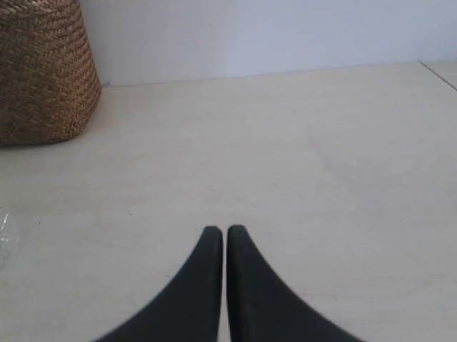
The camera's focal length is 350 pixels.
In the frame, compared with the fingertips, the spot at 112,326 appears lower.
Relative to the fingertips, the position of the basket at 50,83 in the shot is higher.
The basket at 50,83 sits 439 millimeters from the gripper's fingertips.
